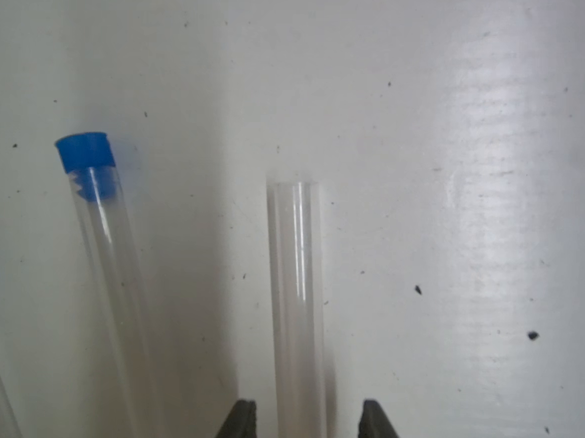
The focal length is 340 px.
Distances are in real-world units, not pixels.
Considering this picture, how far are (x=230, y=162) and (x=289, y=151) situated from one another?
22mm

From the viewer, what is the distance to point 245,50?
4.72 inches

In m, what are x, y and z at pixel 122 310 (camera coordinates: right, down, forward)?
(-0.065, 0.033, 0.131)

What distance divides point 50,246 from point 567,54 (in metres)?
0.19

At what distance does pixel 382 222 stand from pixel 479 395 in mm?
65

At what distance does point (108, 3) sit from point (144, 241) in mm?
83

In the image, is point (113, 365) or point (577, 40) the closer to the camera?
point (577, 40)

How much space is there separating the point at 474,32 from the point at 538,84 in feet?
0.09

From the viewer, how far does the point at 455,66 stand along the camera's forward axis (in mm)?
109

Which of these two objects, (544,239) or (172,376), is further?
(172,376)

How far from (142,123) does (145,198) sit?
0.03 metres

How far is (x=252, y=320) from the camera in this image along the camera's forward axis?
123mm

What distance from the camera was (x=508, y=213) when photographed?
0.11 meters

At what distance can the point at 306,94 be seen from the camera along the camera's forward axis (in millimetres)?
117

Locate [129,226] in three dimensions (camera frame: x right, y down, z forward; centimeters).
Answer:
(-6.1, 0.3, 12.9)

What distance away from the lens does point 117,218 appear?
130 mm

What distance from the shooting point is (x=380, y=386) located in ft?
0.38

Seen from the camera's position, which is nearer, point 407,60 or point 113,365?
point 407,60

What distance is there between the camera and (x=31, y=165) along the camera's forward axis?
135mm

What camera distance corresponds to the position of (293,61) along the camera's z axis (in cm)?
11.7

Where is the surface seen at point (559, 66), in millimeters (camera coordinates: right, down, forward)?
(86, -46, 104)
